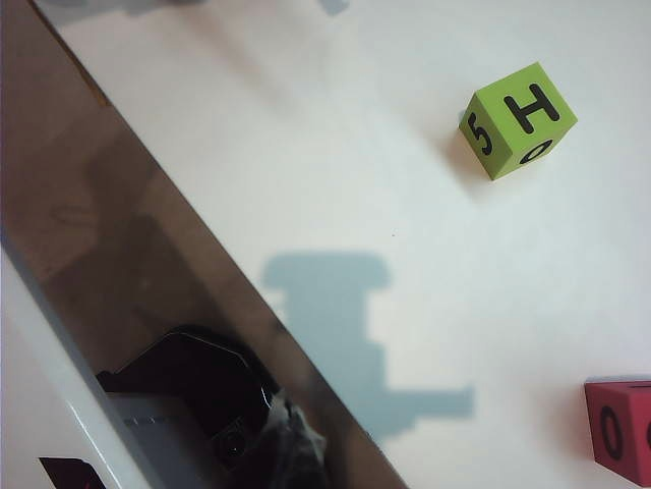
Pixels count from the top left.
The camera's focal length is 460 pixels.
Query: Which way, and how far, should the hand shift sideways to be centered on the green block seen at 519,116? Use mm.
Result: 129 mm to the right.
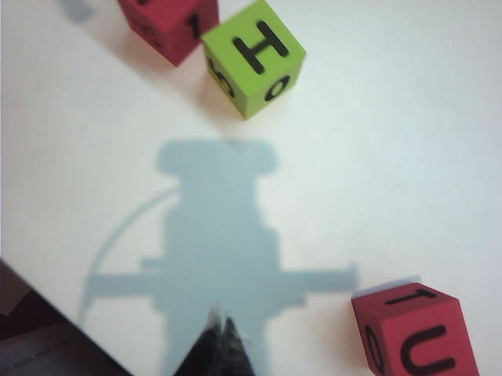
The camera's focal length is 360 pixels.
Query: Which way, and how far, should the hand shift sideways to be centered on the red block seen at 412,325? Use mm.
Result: 99 mm to the right.
